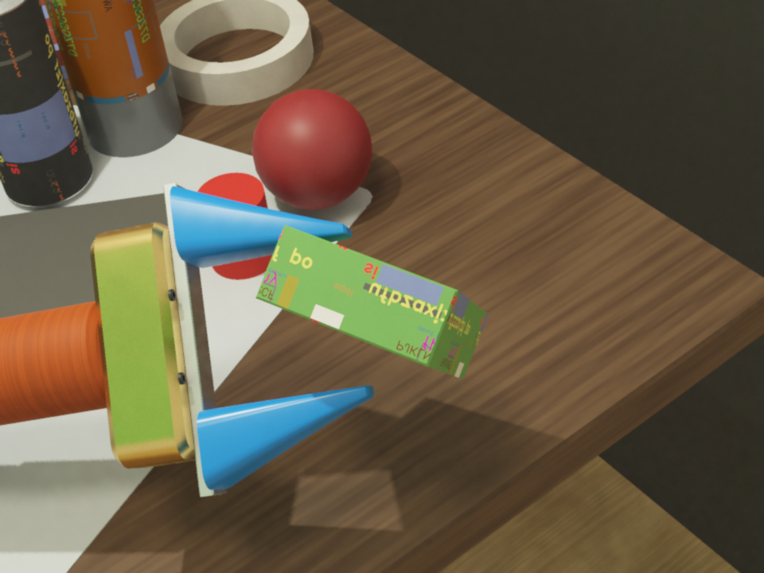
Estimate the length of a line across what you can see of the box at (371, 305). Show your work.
Actual size: about 2.9 cm
Edges: (358, 339), (388, 264)
Size in pixels = sqrt((388 - 358)^2 + (339 - 264)^2) = 81 px
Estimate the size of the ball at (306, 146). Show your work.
Actual size: about 6.5 cm
Edges: (259, 122), (365, 176)
Size in pixels = sqrt((365 - 259)^2 + (176 - 122)^2) = 119 px
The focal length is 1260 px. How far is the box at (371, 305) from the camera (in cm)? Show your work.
Distance from the camera = focal length * actual size / size in pixels = 1260 * 2.9 / 81 = 45.1 cm
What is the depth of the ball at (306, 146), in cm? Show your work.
Distance from the camera = focal length * actual size / size in pixels = 1260 * 6.5 / 119 = 68.8 cm
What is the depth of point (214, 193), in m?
0.663
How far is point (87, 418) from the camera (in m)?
0.617
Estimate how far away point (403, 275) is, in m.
0.459
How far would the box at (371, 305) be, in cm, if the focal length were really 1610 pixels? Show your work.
Distance from the camera = focal length * actual size / size in pixels = 1610 * 2.9 / 81 = 57.6 cm
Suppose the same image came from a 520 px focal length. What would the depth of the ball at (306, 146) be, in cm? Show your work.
Distance from the camera = focal length * actual size / size in pixels = 520 * 6.5 / 119 = 28.4 cm
